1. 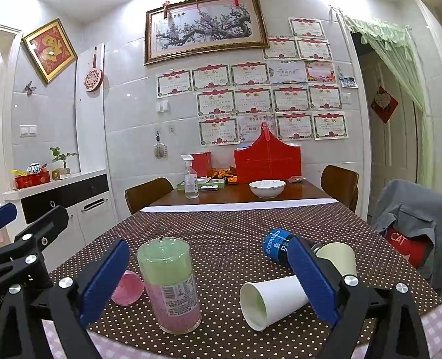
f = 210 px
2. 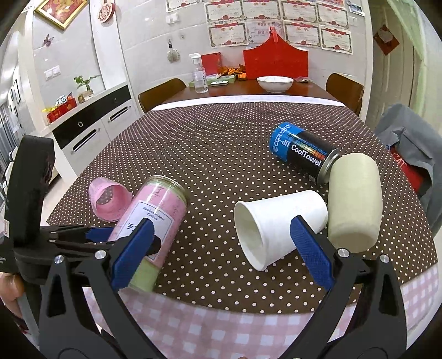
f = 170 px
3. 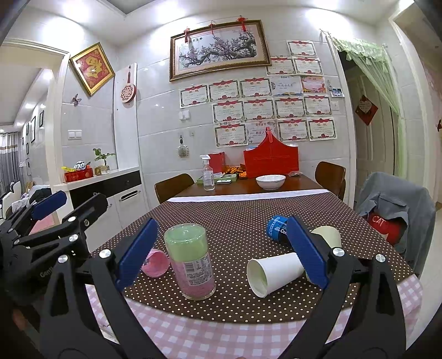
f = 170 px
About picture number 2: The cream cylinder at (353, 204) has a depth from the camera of 5 inches.
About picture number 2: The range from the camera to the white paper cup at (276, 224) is 5 inches.
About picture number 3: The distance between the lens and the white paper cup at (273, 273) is 9 inches.
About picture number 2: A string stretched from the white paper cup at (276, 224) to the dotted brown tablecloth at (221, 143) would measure 11 inches.
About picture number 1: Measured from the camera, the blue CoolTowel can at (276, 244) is 15 inches away.
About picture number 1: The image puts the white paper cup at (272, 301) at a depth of 9 inches.
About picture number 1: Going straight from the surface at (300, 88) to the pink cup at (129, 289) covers 61 inches.
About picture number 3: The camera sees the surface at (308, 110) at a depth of 52 inches.
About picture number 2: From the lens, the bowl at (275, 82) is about 25 inches away.
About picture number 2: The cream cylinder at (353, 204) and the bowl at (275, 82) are 25 inches apart.
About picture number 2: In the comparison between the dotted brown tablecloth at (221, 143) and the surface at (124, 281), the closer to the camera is the surface at (124, 281).
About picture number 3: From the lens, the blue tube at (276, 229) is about 15 inches away.
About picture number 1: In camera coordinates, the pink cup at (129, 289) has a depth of 12 inches.
